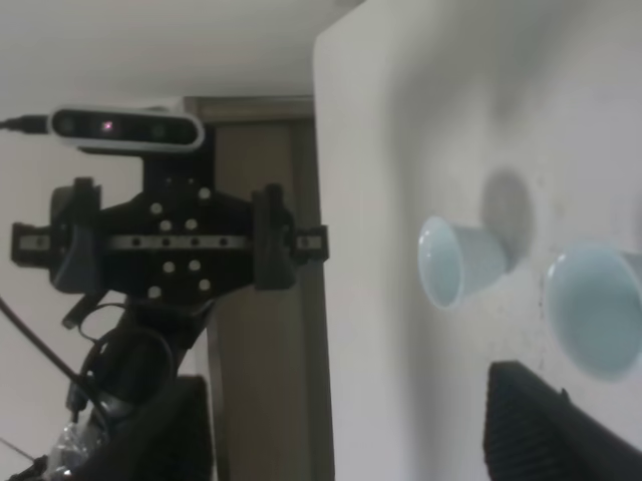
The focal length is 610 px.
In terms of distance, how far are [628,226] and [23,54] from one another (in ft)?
2.21

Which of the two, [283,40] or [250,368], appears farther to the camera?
[250,368]

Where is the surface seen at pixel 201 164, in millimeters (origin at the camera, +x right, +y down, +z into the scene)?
(-62, -39, 313)

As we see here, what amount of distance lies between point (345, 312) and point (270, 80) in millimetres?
395

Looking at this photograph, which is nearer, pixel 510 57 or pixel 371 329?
pixel 510 57

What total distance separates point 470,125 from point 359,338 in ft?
0.92

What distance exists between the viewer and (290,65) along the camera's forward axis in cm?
80.3

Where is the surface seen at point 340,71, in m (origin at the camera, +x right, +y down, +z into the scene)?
(0.017, -0.172, 0.617)

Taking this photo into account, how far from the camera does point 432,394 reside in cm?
48.8

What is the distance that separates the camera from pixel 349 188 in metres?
0.62

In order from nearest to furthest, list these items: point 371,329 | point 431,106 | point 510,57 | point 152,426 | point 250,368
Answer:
point 152,426, point 510,57, point 431,106, point 371,329, point 250,368

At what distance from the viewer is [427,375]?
1.618ft

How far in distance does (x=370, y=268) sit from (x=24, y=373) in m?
0.68

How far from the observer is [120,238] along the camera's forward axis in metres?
0.30

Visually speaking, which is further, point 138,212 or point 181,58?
point 181,58

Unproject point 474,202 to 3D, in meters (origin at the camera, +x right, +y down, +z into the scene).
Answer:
(0.103, -0.026, 0.415)

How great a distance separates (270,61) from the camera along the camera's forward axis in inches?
30.77

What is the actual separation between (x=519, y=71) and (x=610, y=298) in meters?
0.15

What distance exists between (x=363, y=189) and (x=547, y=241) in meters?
0.26

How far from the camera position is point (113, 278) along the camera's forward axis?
0.31m

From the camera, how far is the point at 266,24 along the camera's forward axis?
63.8 centimetres

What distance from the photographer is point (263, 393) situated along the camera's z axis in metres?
1.14

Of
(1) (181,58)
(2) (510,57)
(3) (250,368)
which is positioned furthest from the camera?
(3) (250,368)
